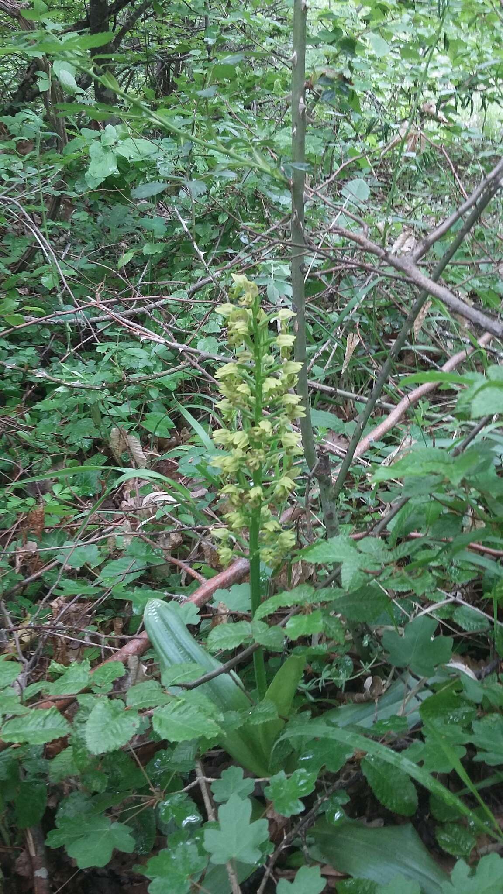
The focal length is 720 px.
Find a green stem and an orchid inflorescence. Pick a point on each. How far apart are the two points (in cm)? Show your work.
Green stem: pixel (255, 511), depth ~ 58.1 cm
Orchid inflorescence: pixel (257, 424), depth ~ 57.5 cm
Offset in the image plane ~ 7.0 cm
Depth offset = 58.1 - 57.5 = 0.6 cm
Straight-line distance = sqrt(offset in the image plane**2 + depth offset**2) = sqrt(7.0**2 + 0.6**2) = 7.0 cm
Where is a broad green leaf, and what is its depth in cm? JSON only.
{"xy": [389, 759], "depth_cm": 50.5}
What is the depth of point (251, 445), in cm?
58.1
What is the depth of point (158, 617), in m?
0.645
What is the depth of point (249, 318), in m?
0.569
